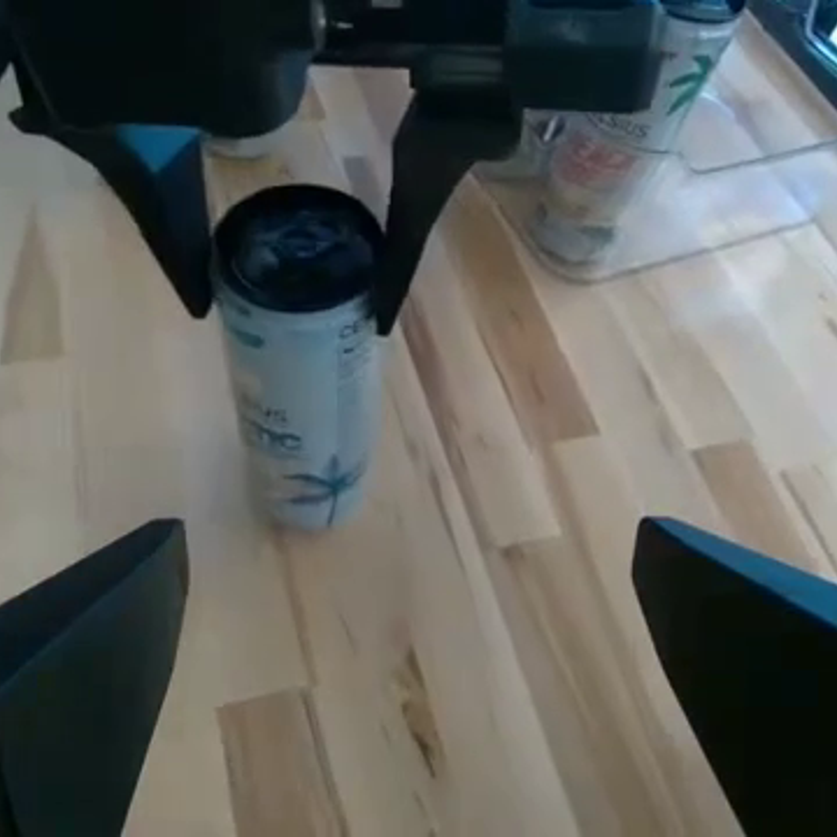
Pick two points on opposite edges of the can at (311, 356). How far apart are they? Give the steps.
Physical span ≈ 5.1 cm
Endpoints: (227, 355), (381, 357)
Apparent span = √((381 - 227)² + (357 - 355)²) = 154 px
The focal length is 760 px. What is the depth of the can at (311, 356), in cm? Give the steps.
Depth = focal length · physical span / apparent span = 760 · 5.1 / 154 = 25.2 cm
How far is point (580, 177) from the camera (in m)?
0.41
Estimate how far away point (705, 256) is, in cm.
48.3
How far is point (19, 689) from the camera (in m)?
0.06
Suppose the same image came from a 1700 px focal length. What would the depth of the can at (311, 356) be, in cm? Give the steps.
Depth = focal length · physical span / apparent span = 1700 · 5.1 / 154 = 56.3 cm
